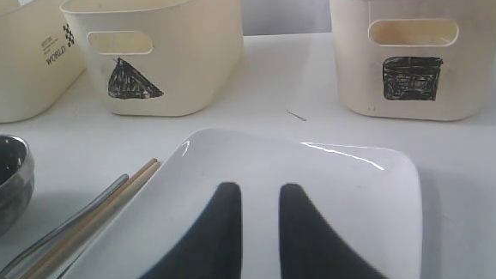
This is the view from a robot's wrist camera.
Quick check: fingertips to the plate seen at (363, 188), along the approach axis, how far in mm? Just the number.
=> 243
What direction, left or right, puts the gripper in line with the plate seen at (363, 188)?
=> right
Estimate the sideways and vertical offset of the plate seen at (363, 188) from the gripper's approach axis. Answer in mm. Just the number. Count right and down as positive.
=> (102, 144)
